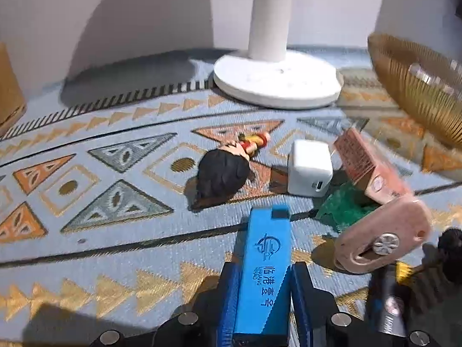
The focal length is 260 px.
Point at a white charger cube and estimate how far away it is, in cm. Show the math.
Pixel: (309, 163)
Opposite edges: (310, 196), (311, 140)
Size in the image = sqrt((311 - 310)**2 + (196 - 140)**2) = 56 px
Actual size ~ 3.8 cm
Distance = focal length * actual size / size in the image = 260 * 3.8 / 56 = 17.6 cm
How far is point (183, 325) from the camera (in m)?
0.07
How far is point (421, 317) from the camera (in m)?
0.12
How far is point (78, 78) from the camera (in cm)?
28.3
